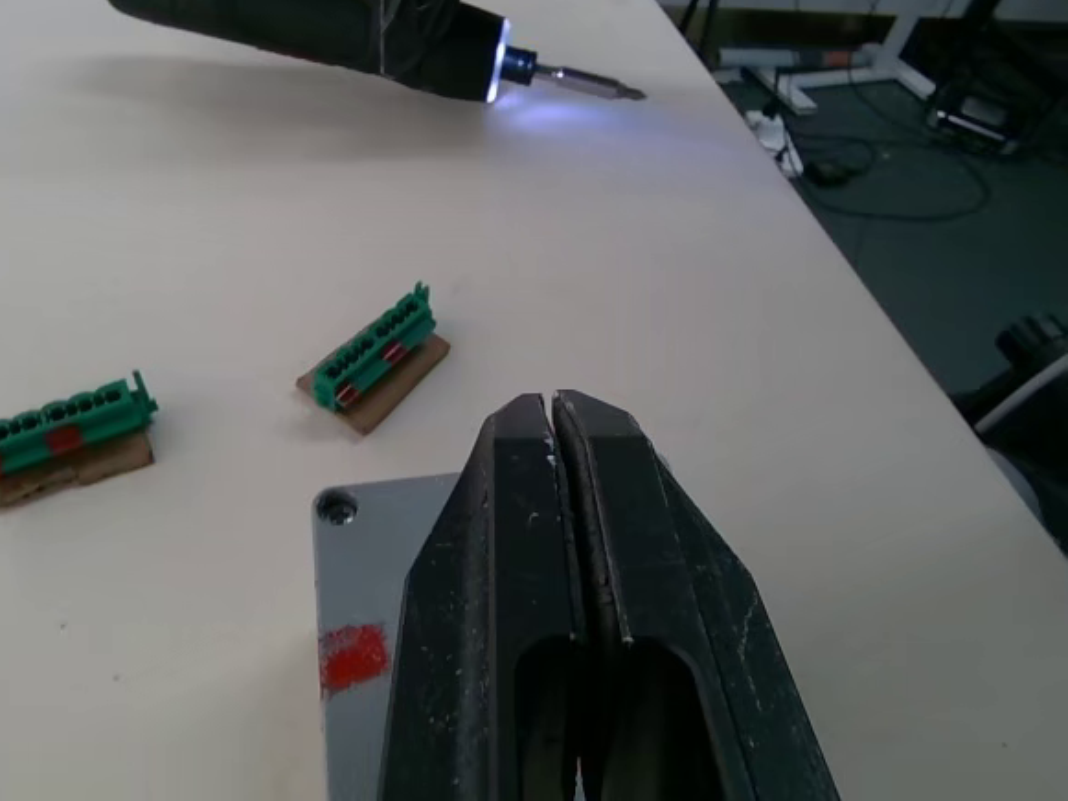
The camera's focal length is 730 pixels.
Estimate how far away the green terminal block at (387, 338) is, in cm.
21.4
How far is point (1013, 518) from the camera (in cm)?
19.8
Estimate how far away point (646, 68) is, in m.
0.347
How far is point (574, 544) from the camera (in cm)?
6.7
